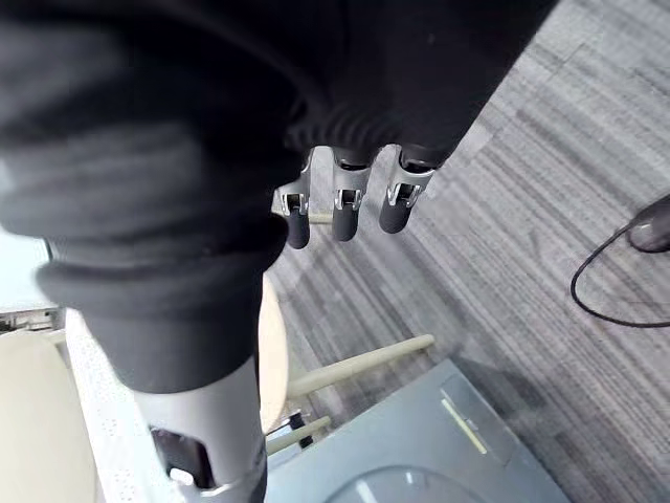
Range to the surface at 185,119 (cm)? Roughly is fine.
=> approximately 4 centimeters
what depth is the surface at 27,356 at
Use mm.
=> approximately 545 millimeters
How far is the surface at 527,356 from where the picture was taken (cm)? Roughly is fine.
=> approximately 55 centimeters
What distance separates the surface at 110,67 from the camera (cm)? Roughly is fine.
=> approximately 4 centimeters
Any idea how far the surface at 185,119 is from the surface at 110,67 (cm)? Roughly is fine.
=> approximately 1 centimeter
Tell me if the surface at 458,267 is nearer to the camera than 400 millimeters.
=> no
